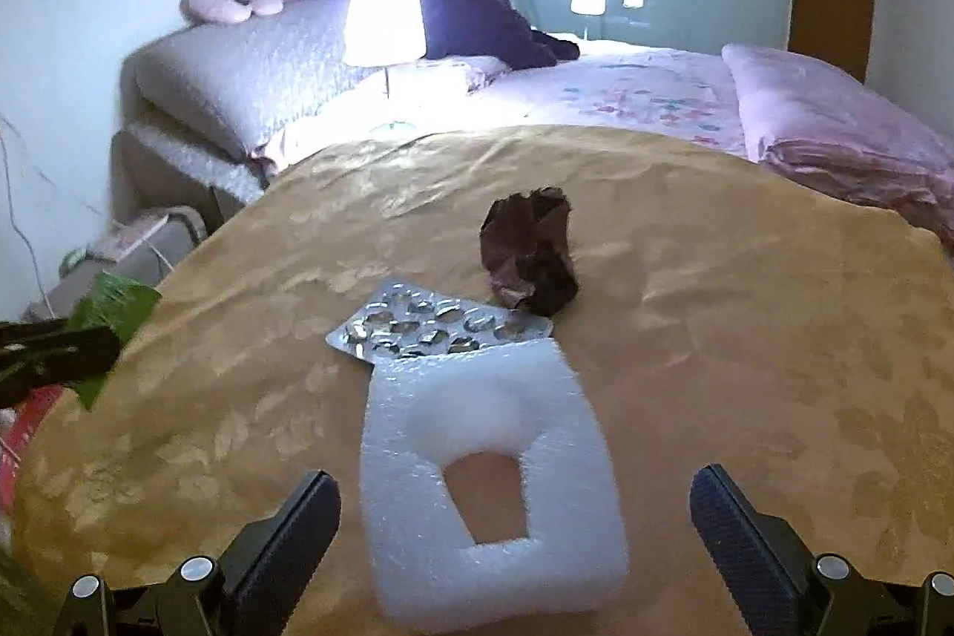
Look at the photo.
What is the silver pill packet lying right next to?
It is lying against the far edge of the white foam piece.

width of the crumpled dark brown wrapper at (x=530, y=251)?
Approximately 46mm.

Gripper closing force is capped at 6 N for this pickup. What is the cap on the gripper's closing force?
6 N

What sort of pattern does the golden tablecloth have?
A leaf pattern

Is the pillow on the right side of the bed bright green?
No, it's pink.

